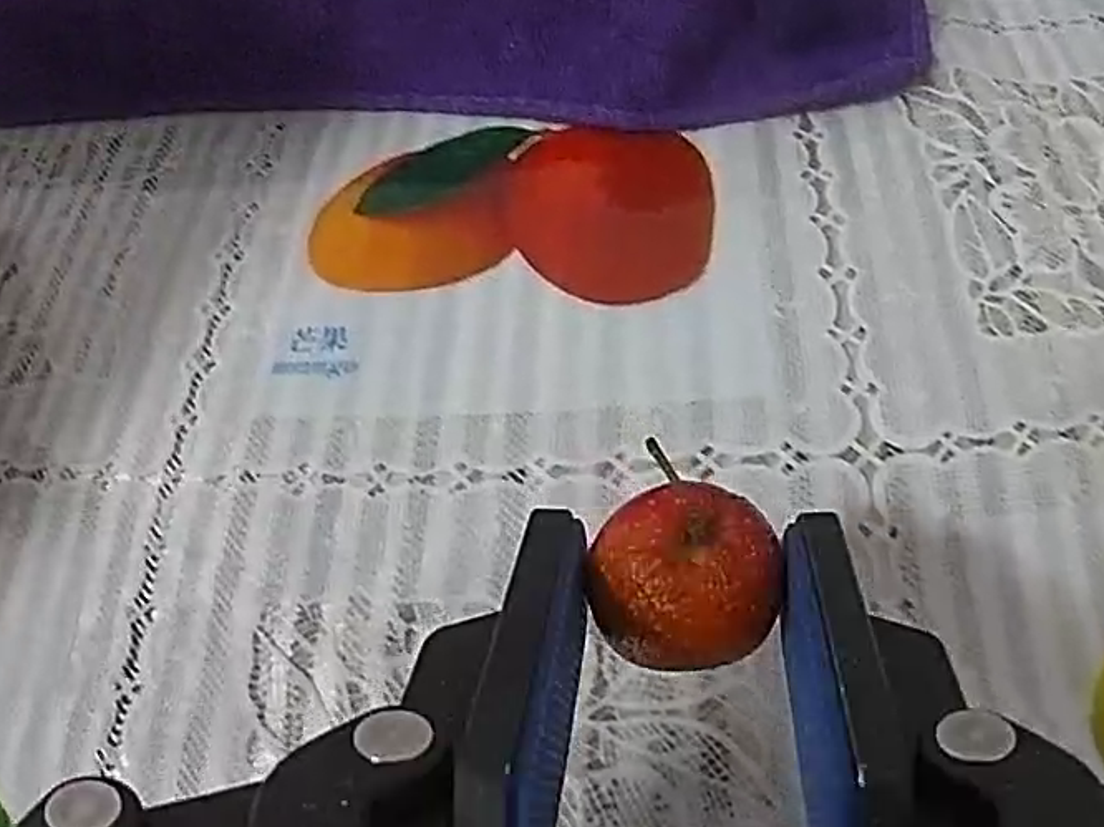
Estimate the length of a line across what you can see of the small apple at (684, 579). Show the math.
Actual span ~ 2.2 cm
Endpoints: (640, 664), (731, 492)
Span in pixels = sqrt((731 - 640)**2 + (664 - 492)**2) = 195 px
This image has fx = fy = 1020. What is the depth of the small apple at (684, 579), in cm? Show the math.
Depth = focal length * actual span / span in pixels = 1020 * 2.2 / 195 = 11.5 cm
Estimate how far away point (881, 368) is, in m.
0.18
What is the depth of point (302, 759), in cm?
7.2
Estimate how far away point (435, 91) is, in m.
0.22
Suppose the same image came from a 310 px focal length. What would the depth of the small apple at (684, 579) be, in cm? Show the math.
Depth = focal length * actual span / span in pixels = 310 * 2.2 / 195 = 3.5 cm
